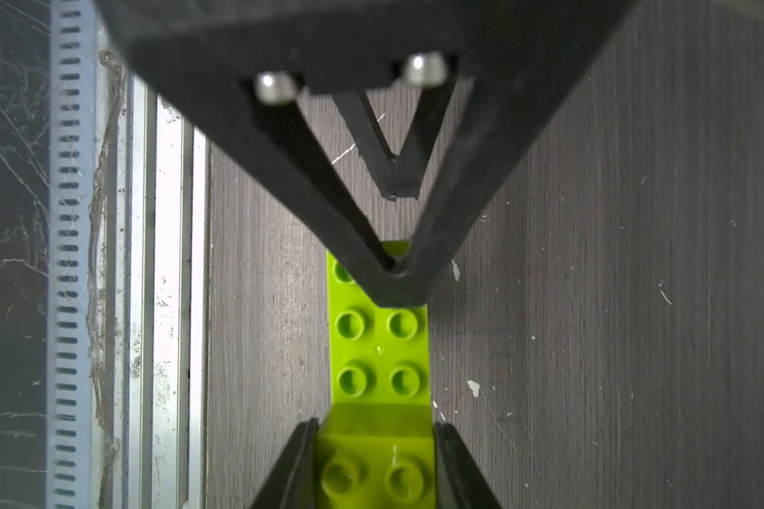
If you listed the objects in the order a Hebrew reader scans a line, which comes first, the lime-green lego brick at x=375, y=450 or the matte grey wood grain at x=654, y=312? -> the matte grey wood grain
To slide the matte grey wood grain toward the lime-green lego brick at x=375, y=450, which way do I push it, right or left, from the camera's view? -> left
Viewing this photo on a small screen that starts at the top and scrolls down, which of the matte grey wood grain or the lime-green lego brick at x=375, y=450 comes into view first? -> the matte grey wood grain
